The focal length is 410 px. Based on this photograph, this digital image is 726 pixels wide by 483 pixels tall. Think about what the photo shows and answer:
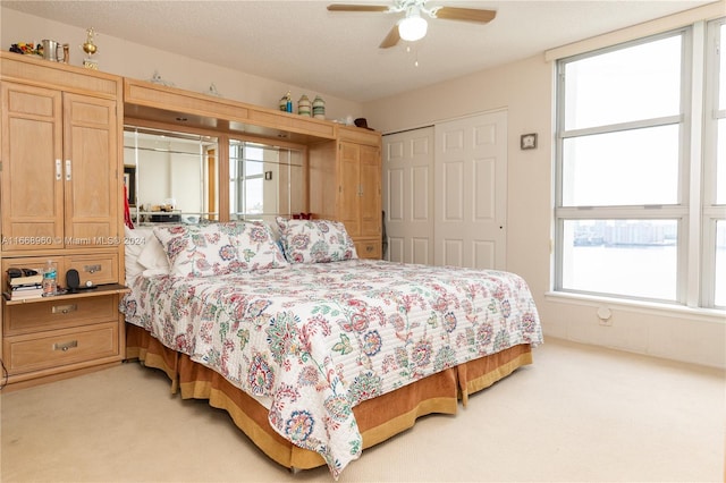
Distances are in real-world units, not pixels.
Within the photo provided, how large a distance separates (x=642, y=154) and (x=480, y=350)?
7.52 ft

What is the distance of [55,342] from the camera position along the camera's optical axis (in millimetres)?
2744

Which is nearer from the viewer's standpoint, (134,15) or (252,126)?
(134,15)

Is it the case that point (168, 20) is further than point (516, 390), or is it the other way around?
point (168, 20)

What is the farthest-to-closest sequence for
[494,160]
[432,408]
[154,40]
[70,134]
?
[494,160] > [154,40] > [70,134] > [432,408]

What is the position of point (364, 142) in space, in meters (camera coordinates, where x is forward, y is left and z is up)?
(4.76, -0.02, 1.15)

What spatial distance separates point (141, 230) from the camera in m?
3.27

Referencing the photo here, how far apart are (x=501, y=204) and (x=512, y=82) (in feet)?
3.86

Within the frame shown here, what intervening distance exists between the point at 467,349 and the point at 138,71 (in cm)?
345

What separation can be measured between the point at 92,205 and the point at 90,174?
22cm

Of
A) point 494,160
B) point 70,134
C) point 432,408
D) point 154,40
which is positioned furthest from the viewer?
point 494,160

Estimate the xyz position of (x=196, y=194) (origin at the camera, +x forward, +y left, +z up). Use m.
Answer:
(3.78, 1.53, 0.43)

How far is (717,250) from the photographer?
302cm

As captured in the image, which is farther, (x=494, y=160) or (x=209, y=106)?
(x=494, y=160)

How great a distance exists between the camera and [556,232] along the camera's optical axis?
383 cm

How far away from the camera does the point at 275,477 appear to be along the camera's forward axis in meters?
1.67

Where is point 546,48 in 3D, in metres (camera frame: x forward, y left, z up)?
(3.62, -1.62, 1.71)

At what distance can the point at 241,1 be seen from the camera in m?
2.84

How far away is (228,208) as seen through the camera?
4008 mm

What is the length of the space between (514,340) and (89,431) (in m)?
2.43

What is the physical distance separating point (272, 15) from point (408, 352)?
8.50 ft

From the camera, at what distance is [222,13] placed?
9.82ft

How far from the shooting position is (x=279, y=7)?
9.56 ft
